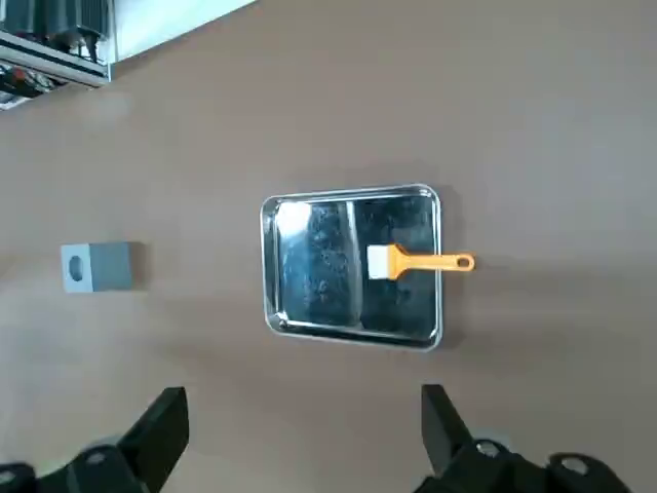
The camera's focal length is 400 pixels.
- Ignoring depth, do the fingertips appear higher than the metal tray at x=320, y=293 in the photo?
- No.
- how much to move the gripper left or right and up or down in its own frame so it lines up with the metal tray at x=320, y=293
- Shift 0.6 cm to the left and 5.8 cm down.
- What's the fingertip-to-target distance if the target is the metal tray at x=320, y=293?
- 41.5 cm away.
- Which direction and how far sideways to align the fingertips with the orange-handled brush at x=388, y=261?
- I'd say 8.2 cm to the right.
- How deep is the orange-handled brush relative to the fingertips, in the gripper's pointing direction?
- Estimated 35.7 cm.
